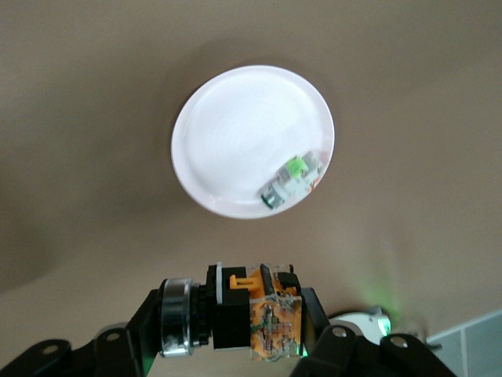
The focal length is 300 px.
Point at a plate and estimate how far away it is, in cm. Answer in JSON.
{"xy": [255, 117], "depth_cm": 33.6}
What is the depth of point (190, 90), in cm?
31.6
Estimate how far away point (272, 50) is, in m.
0.307
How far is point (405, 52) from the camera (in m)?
0.330
